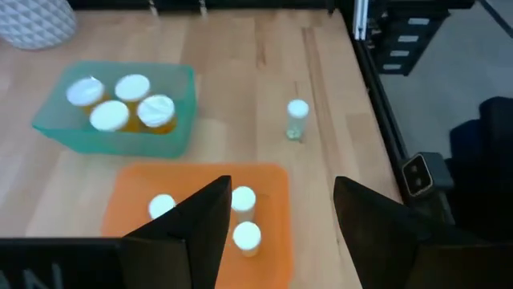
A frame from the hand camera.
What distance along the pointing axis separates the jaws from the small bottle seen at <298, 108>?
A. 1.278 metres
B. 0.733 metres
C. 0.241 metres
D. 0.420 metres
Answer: C
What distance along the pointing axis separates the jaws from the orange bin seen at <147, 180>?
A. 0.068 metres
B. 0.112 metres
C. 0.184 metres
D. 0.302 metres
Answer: C
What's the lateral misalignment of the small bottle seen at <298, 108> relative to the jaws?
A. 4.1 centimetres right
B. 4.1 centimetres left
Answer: A
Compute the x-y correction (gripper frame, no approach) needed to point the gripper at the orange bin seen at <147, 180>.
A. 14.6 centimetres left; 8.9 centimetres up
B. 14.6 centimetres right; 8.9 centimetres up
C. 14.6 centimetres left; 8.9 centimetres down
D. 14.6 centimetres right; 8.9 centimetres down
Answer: C
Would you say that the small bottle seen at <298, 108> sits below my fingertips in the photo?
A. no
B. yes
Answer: A
